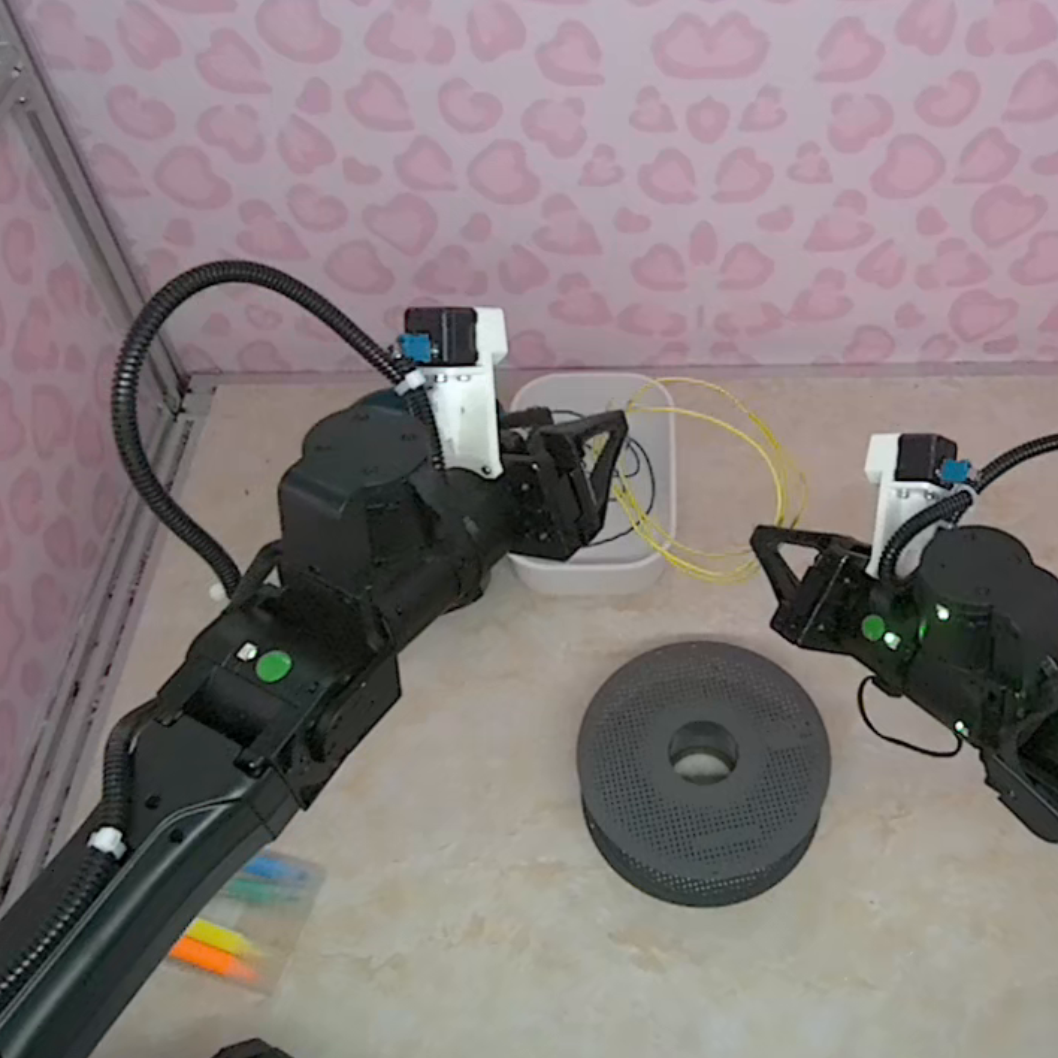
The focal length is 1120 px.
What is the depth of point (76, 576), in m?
1.104
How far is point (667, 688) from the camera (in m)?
0.916
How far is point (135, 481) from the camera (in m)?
0.480
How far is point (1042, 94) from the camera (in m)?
1.021
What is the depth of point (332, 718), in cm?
49.0
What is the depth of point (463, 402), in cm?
59.7
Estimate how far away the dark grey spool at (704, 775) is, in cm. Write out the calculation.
Endpoints: (574, 775), (833, 775)
Actual size: about 20.1 cm
Apparent size = 833 - 574 = 259 px
Depth = focal length * actual size / apparent size = 1120 * 20.1 / 259 = 86.9 cm
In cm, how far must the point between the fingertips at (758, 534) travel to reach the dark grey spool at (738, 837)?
24.3
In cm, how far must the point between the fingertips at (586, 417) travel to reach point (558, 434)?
9.1
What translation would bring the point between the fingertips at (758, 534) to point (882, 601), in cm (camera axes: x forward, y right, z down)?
-9.7, 6.3, 3.4
